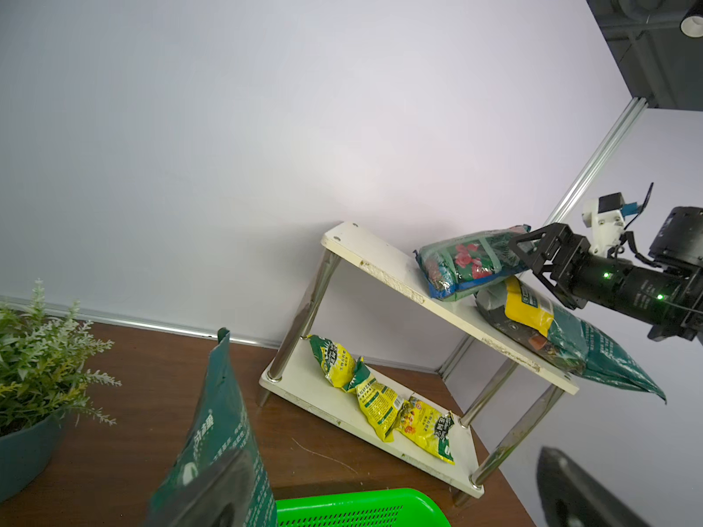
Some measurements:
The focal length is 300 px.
the potted plant fingertip range: 38.4cm
